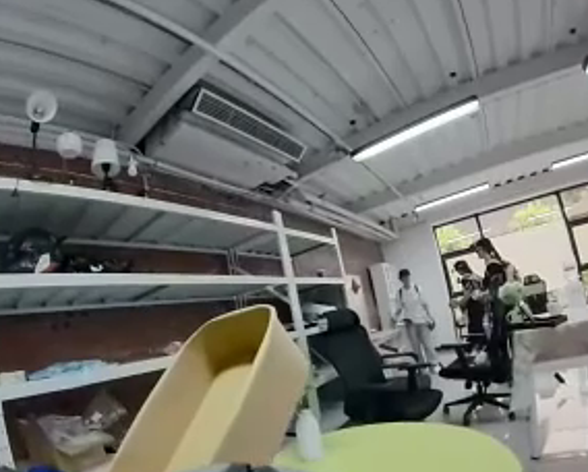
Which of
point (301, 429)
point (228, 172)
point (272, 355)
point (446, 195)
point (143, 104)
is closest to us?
point (272, 355)

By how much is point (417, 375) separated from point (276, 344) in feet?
8.703

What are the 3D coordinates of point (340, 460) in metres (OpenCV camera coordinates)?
(0.137, 0.554, 0.663)

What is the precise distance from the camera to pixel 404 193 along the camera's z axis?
5188 millimetres

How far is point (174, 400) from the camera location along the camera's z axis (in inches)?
8.66

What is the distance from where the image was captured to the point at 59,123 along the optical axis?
2161mm

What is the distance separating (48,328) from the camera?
148.5cm

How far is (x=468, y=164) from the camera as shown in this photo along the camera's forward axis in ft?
15.322

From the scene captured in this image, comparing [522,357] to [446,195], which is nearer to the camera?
[522,357]

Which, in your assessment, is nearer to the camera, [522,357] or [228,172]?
[522,357]

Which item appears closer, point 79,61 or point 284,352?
point 284,352

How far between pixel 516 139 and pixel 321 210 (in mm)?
3028

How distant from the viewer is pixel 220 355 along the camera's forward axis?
0.254m

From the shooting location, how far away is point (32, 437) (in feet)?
2.953

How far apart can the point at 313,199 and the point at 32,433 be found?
12.120 ft

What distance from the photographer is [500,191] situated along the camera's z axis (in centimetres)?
561.4

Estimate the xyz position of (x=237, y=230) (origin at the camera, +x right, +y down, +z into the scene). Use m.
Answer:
(-0.443, -0.049, 2.470)

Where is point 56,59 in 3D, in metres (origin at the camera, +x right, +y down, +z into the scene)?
(-1.483, -1.274, 1.687)

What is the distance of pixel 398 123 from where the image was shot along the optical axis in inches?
129.75

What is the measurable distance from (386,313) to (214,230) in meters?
4.387

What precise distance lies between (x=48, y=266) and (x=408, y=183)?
506.5 cm

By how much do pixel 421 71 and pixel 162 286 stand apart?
282.1cm

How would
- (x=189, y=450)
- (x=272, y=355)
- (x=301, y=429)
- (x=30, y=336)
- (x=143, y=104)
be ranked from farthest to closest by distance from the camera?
(x=143, y=104) > (x=30, y=336) > (x=301, y=429) > (x=189, y=450) > (x=272, y=355)
